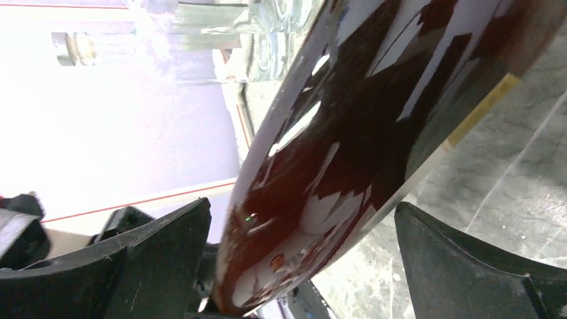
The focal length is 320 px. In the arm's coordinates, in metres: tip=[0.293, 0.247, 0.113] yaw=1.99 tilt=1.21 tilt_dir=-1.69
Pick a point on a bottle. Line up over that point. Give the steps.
Bottle: at (411, 58)
Where the gripper would land: (457, 172)
Gap right in the picture ~ 0.058 m, after correcting for the viewing angle (in raw pixels, the point is left of the landing spot)
Gap up in the picture ~ 0.068 m
Picture right, in the arm's axes = (cos(yaw), sin(yaw)) = (cos(1.99), sin(1.99)) = (-0.407, 0.913)
Picture up, in the arm's axes = (-sin(yaw), cos(yaw)) = (-0.913, -0.407)
Move = gap right * picture right + gap up * picture up = 0.058 * (-0.407, 0.913) + 0.068 * (-0.913, -0.407) = (-0.086, 0.025) m
Goal = tip + move = (0.293, 0.247) + (-0.086, 0.025) = (0.207, 0.272) m
Distance to move = sqrt((-0.086)**2 + 0.025**2) = 0.090 m
Already lined up (within 0.02 m)? 0.090 >= 0.02, so no
